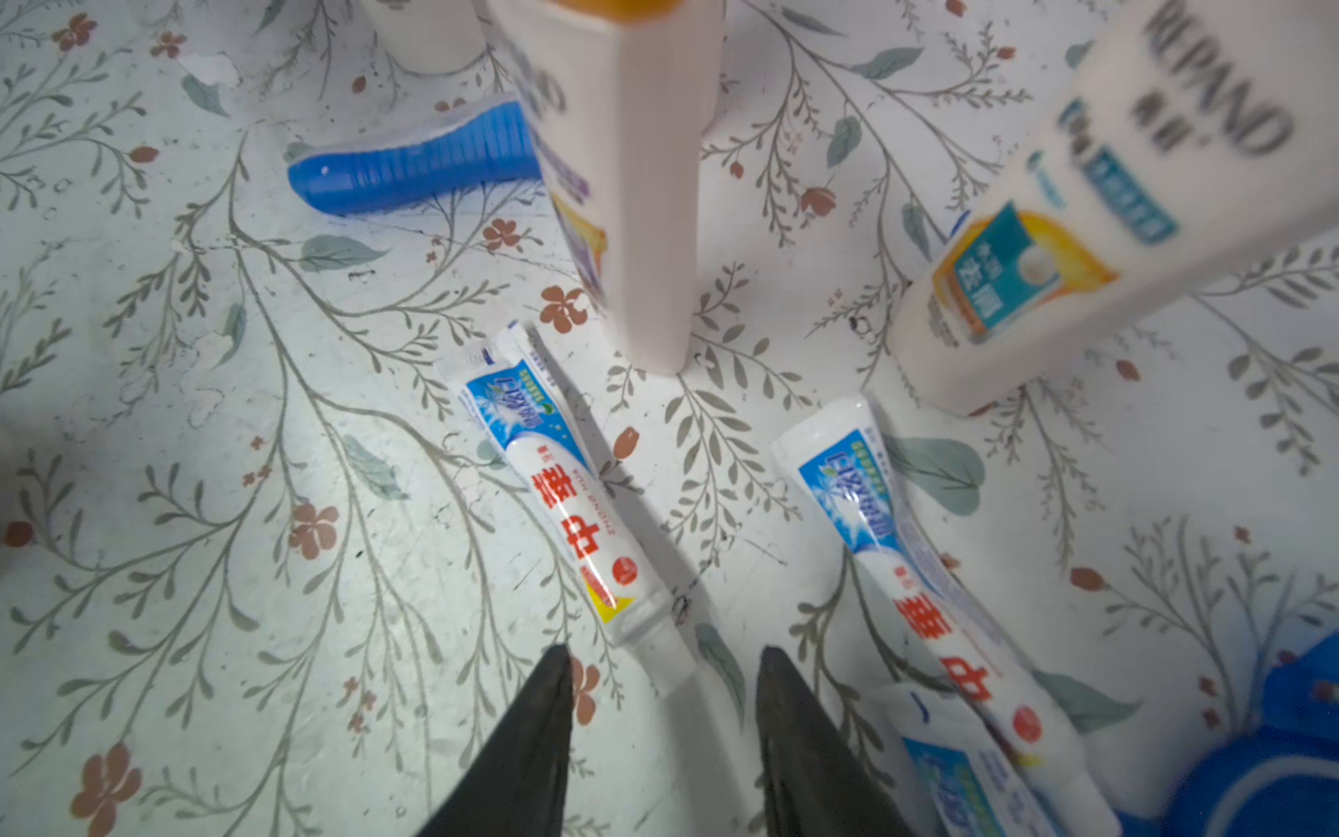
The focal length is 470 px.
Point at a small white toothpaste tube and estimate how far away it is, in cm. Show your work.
Pixel: (499, 379)
Endpoints: (478, 343), (689, 676)
Span in the image = sqrt((689 - 478)^2 + (676 - 343)^2) = 394 px
Real span ≈ 10.7 cm
Depth = focal length * real span / span in the image = 470 * 10.7 / 394 = 12.8 cm
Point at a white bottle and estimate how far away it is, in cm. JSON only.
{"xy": [1178, 167], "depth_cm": 6.4}
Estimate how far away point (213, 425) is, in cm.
14.9
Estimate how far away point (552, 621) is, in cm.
12.9
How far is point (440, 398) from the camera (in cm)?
14.9
